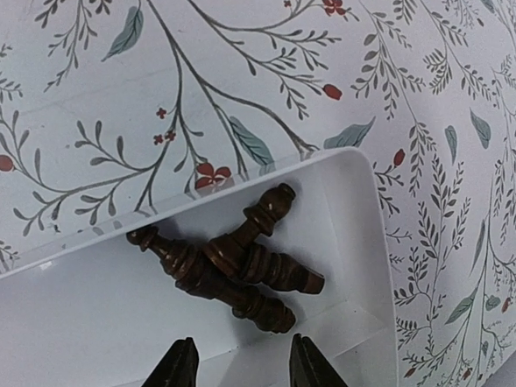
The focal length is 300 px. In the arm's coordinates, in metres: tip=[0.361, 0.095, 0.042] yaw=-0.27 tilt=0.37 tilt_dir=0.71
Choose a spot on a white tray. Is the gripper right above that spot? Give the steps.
White tray: at (85, 322)
Going straight down, the gripper lands at: (224, 306)
Error right in the picture ≈ -0.065 m
Error up in the picture ≈ -0.006 m
Picture right, in the arm's axes = (cos(yaw), sin(yaw)) = (cos(-0.27), sin(-0.27)) = (0.964, -0.267)
Picture up, in the arm's axes = (-sin(yaw), cos(yaw)) = (0.267, 0.964)
Move = error right × picture right + error up × picture up = -0.065 × (0.964, -0.267) + (-0.006) × (0.267, 0.964) = (-0.064, 0.012) m
Target = tip + move = (0.361, 0.095) + (-0.064, 0.012) = (0.297, 0.107) m
Length of the move = √((-0.064)² + 0.012²) = 0.065 m
Lined up (within 0.02 m)? 0.065 ≥ 0.02, so no
